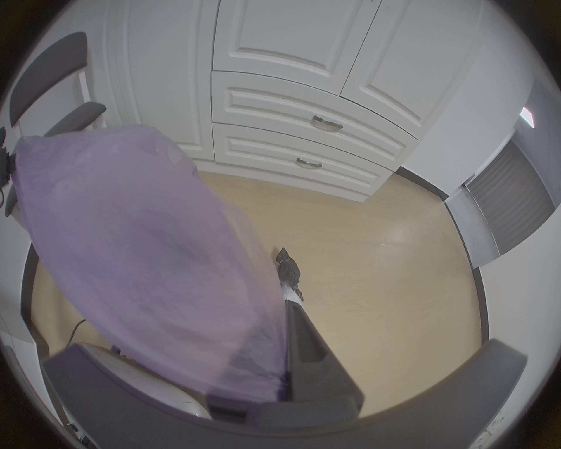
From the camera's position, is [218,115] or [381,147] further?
[381,147]

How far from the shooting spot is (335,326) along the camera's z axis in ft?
1.47

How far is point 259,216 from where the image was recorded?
24.06 inches

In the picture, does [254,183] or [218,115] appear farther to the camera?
[254,183]

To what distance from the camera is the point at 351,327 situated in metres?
0.45

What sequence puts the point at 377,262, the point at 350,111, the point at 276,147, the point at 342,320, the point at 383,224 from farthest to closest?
the point at 383,224 > the point at 377,262 > the point at 276,147 > the point at 342,320 > the point at 350,111

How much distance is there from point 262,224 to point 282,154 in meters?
0.29

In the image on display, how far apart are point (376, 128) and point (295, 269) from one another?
567 millimetres

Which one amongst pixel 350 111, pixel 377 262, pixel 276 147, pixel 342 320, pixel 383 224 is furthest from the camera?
pixel 383 224

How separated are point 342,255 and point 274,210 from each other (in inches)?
13.48

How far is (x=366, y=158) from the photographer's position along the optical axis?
1.801 ft

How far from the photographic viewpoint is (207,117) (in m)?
0.44

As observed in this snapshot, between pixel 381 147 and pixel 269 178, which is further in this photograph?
pixel 269 178

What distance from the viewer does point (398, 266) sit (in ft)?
2.10

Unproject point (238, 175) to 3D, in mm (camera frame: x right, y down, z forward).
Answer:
(-197, -235, 688)

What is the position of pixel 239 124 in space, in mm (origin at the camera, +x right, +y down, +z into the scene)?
(-144, -357, 466)

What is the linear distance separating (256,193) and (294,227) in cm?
22.8

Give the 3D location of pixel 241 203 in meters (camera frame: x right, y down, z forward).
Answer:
(-0.165, -0.093, 0.625)

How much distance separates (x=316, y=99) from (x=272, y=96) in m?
0.14

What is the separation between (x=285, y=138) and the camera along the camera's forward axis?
51.3cm

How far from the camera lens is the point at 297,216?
654 millimetres

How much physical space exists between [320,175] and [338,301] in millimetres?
528

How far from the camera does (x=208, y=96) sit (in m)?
0.37
